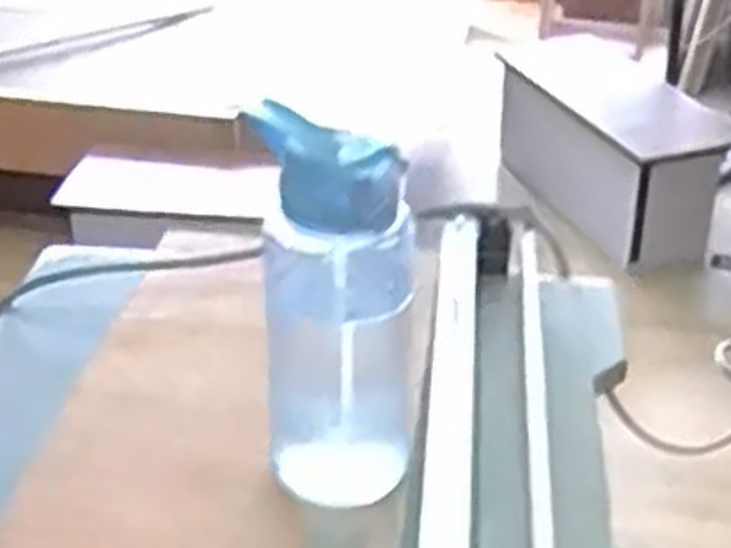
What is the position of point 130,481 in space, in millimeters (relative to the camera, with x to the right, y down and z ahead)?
(-177, 156, 890)

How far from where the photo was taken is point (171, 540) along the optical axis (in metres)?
0.87

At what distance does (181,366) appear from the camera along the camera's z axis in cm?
97.8

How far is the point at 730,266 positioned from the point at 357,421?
1.90 m

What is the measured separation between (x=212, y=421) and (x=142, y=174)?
154.9 cm

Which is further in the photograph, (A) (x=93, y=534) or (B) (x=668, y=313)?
(B) (x=668, y=313)

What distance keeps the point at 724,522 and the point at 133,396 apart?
1.37 m

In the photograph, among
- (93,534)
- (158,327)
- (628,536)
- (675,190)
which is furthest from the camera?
(675,190)

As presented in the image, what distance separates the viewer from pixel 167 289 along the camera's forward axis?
3.771 ft

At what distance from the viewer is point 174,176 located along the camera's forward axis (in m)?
2.38

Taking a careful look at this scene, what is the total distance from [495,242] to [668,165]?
147.3 cm

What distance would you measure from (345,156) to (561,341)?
425 millimetres

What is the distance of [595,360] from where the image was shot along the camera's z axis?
1092mm

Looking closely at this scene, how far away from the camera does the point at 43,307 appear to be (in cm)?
112.3

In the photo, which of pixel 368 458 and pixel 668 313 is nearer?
pixel 368 458

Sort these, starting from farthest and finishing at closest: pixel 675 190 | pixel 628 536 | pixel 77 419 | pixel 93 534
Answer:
pixel 675 190
pixel 628 536
pixel 77 419
pixel 93 534

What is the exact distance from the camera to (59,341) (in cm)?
110.0

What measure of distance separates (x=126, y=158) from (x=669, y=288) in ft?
4.02

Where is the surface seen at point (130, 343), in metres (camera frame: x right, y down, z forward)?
(-0.213, 0.063, 1.068)

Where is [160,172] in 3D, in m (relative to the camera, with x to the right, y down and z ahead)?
(-0.420, -0.207, 2.406)

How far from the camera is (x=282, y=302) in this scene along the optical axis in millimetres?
893

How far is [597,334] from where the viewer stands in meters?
1.13

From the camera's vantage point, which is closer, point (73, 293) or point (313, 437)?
point (313, 437)
